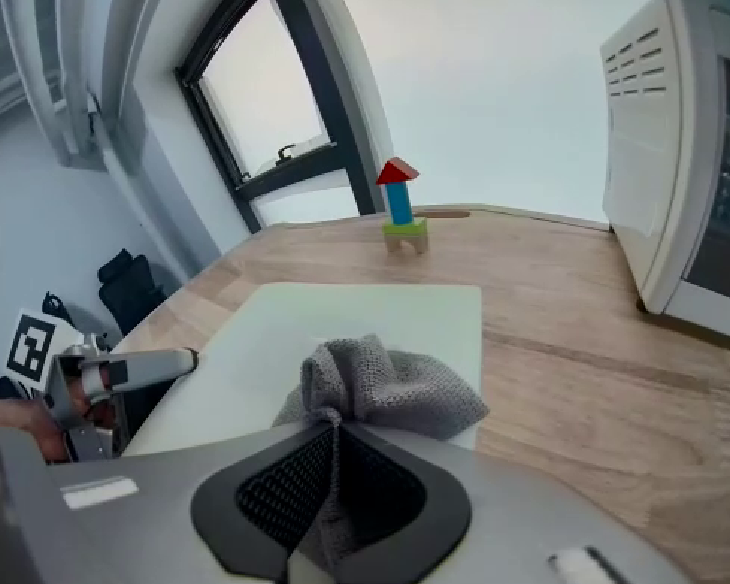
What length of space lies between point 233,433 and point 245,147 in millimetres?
1426

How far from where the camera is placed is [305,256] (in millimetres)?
455

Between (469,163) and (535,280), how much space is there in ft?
1.89

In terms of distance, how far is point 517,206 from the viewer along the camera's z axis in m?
0.63

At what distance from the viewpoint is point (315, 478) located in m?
0.08

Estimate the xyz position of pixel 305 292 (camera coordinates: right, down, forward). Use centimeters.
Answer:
(-5.8, 0.0, 21.3)

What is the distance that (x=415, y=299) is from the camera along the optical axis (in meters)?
0.17

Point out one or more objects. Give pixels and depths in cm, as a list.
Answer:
- cloth (378, 386): 10.4 cm
- board (356, 326): 15.8 cm

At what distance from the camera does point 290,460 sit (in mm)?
63

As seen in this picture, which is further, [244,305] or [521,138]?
[521,138]

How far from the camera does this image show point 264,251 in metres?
0.57

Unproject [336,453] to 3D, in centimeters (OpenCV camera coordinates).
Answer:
(-1.2, 7.7, 9.2)

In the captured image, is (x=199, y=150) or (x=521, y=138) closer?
(x=521, y=138)

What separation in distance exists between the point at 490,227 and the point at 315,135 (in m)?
0.86

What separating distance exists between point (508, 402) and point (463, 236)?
267 millimetres

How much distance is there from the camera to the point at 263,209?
4.121 feet

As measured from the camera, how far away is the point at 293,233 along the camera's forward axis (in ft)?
2.01

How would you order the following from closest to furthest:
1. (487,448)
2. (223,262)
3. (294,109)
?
1. (487,448)
2. (223,262)
3. (294,109)
